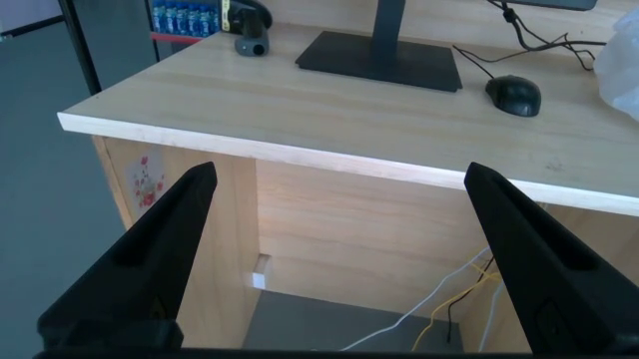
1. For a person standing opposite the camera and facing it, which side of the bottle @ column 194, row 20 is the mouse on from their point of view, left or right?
left
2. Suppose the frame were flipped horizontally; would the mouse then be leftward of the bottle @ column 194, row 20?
yes
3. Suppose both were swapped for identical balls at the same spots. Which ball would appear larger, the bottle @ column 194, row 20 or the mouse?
the mouse
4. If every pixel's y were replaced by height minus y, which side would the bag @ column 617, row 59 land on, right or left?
right
